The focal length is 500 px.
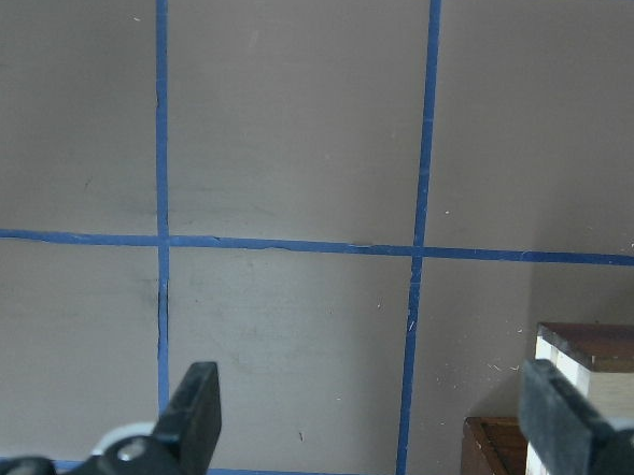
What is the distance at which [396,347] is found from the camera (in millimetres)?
486

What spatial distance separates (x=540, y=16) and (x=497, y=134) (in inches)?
4.25

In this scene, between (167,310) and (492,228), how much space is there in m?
0.319

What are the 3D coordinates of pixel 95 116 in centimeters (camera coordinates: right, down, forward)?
(-20.1, -11.0, 46.4)

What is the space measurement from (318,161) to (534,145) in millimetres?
199

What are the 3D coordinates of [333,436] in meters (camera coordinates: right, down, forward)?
(0.016, 0.200, 0.501)

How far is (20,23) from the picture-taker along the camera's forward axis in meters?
0.455

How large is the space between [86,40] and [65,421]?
367 mm

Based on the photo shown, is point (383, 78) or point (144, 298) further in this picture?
point (144, 298)

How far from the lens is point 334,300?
18.96 inches

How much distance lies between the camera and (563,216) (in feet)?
1.520

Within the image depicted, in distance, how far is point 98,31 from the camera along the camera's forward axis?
1.488 feet

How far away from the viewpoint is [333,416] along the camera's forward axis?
498 millimetres

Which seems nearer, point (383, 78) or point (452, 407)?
point (383, 78)

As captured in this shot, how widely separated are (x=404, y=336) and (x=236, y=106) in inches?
10.52

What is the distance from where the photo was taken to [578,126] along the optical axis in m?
0.451

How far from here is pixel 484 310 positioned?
18.82 inches

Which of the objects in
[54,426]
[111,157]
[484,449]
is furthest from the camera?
[54,426]

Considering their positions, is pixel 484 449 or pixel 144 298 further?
pixel 144 298

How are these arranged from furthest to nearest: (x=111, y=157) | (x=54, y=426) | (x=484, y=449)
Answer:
(x=54, y=426) > (x=111, y=157) > (x=484, y=449)

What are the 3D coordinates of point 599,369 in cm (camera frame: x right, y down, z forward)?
(20.1, 9.4, 35.1)

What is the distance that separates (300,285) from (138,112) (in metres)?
0.217

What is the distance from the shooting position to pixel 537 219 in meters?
0.464
